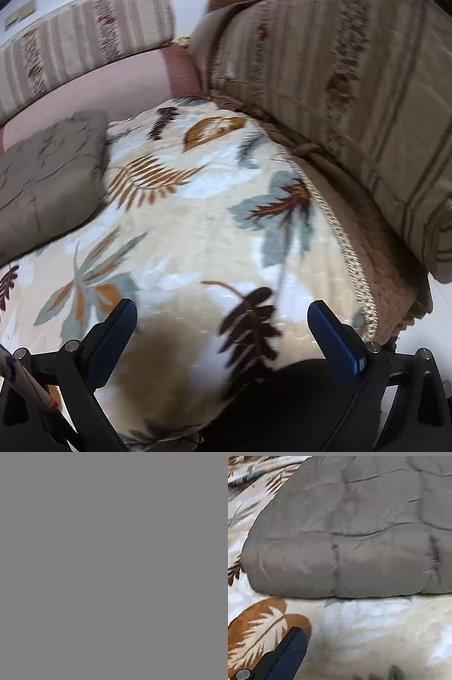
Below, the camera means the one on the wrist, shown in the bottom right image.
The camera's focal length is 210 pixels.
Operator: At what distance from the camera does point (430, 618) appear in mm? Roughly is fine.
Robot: That's 223 millimetres.
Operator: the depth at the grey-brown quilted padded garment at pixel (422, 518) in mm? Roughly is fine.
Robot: Approximately 190 millimetres.
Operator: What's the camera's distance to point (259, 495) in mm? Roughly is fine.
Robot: Somewhere near 520 millimetres.
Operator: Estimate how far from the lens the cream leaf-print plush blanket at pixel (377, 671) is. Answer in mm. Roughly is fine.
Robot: 201 millimetres or so.
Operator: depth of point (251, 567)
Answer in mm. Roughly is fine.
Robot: It's roughly 252 millimetres from the lens.
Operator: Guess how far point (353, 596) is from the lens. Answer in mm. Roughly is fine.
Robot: Maybe 243 millimetres.
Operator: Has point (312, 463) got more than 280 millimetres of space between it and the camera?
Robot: yes
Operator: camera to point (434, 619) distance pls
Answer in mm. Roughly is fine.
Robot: 221 millimetres, roughly.
